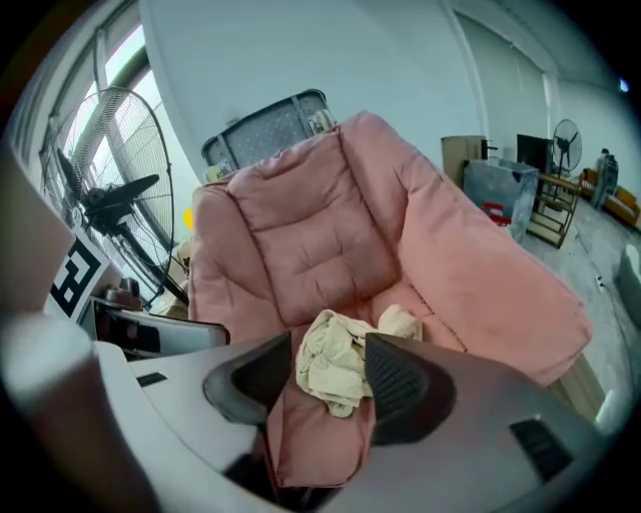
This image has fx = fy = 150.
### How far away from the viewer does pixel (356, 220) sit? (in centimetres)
42.3cm.

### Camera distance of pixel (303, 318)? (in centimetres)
Depth: 43.0cm.

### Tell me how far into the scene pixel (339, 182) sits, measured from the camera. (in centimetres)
About 41.9cm from the camera.

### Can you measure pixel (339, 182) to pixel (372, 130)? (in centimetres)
Best guess: 18.0cm.

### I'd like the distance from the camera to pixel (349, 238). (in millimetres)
The camera is 429mm from pixel (349, 238).

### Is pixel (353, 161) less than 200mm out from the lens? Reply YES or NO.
NO

